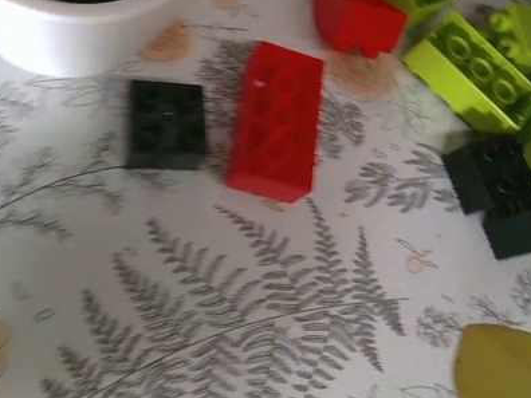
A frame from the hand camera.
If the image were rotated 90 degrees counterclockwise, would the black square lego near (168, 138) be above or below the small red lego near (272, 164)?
below
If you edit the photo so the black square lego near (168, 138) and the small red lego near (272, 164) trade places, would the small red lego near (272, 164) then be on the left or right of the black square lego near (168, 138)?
left
